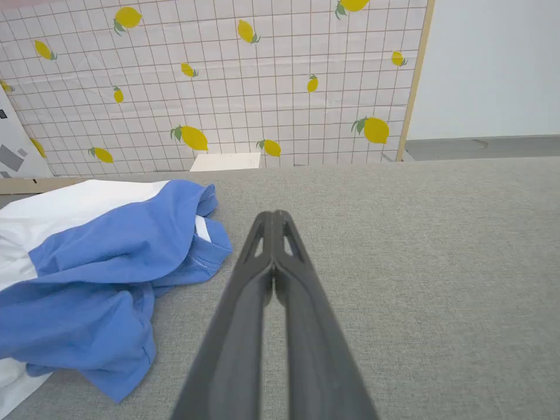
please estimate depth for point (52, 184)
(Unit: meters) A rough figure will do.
1.04 m
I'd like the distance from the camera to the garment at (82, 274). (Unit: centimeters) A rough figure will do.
20 cm
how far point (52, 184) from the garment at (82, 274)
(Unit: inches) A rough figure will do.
45 in
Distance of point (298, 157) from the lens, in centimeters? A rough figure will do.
98 cm
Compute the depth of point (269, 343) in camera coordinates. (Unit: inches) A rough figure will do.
9 in
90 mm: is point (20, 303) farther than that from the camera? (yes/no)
Yes
